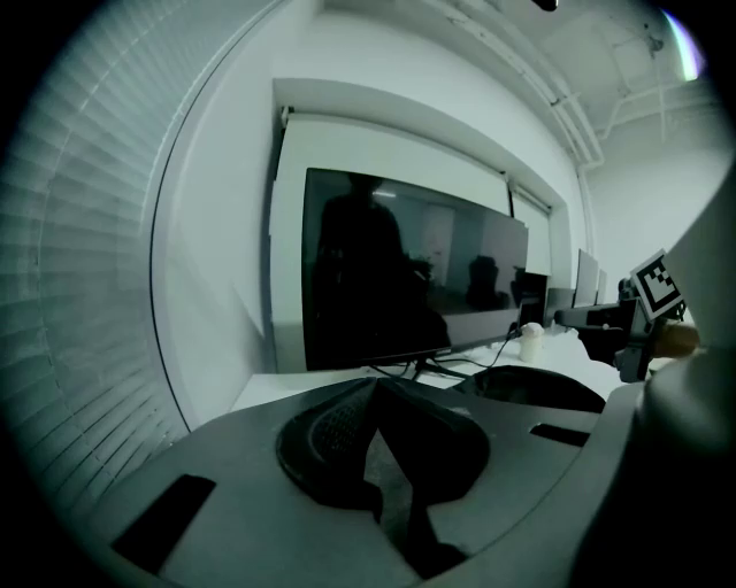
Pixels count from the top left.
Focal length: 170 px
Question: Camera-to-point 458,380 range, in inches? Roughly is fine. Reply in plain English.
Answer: From the viewpoint of this photo, point 458,380 is 17 inches away.

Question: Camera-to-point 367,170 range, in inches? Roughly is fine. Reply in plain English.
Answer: From the viewpoint of this photo, point 367,170 is 24 inches away.

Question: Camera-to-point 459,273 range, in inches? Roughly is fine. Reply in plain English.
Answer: From the viewpoint of this photo, point 459,273 is 14 inches away.

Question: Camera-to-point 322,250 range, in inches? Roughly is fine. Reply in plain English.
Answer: From the viewpoint of this photo, point 322,250 is 11 inches away.

